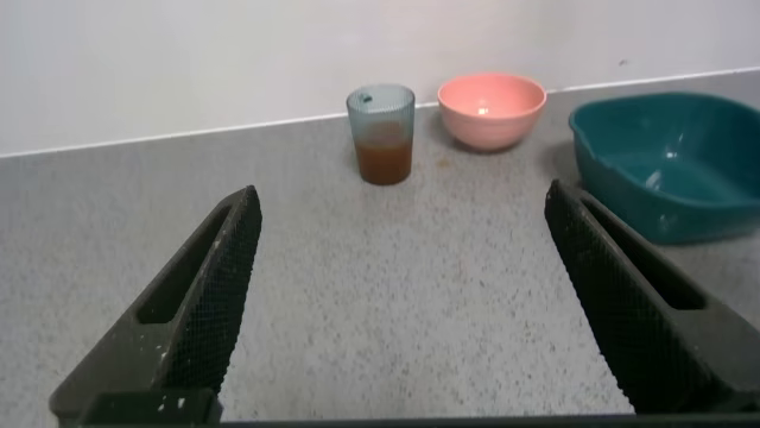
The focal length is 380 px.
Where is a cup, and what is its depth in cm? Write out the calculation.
Pixel: (381, 133)
Edges: (380, 85), (380, 184)
Size in pixels = 184 − 85 = 99 px
Actual size ≈ 13.0 cm
Depth = focal length × actual size / size in pixels = 380 × 13.0 / 99 = 49.9 cm
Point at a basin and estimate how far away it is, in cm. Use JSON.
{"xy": [666, 161], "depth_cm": 49.1}
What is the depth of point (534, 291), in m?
0.366
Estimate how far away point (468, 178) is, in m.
0.514
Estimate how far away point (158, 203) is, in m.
0.526
